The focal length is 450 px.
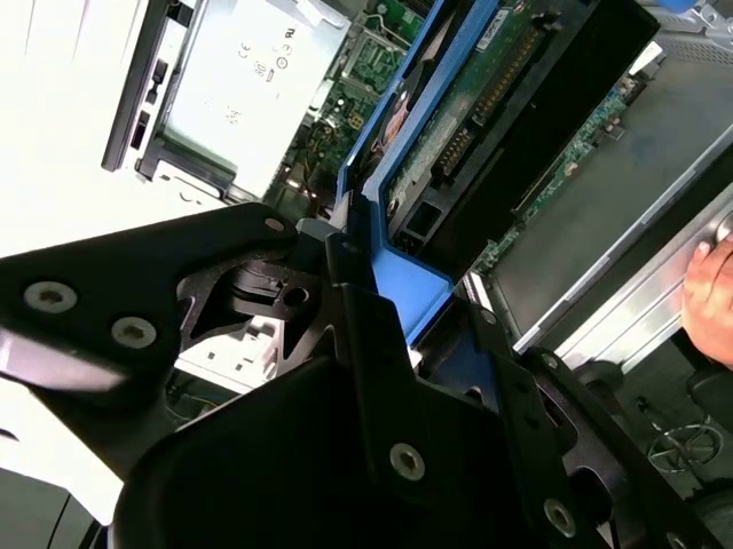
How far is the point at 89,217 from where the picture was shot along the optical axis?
503 millimetres

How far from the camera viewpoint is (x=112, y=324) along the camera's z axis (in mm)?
67

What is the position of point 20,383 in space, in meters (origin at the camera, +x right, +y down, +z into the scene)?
(-0.048, 0.016, 0.063)

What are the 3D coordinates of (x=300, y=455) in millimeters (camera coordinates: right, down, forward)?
(-10, 27, 67)

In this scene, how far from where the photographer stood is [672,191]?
0.984 feet

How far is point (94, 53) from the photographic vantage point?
415mm

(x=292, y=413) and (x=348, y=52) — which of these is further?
(x=348, y=52)

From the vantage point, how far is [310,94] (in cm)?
28.0

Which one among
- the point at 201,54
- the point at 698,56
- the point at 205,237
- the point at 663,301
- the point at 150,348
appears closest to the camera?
the point at 150,348

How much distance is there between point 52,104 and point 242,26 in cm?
29.6

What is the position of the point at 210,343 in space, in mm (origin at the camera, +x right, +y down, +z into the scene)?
(-199, 92, 582)

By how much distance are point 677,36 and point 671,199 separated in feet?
0.447

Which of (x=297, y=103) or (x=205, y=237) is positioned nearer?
(x=205, y=237)

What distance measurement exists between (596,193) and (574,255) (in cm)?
6.9

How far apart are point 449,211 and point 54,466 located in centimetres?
11.1

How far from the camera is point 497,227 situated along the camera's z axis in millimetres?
138

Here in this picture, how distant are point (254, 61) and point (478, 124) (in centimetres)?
19.4

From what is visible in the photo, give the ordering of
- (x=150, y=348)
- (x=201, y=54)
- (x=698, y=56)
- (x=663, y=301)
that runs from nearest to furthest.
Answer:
(x=150, y=348) → (x=201, y=54) → (x=698, y=56) → (x=663, y=301)

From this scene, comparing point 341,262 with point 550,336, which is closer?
point 341,262

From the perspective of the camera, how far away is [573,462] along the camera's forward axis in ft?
0.342

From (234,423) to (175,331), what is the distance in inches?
0.69

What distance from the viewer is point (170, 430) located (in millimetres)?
68

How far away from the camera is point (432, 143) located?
14.2 centimetres
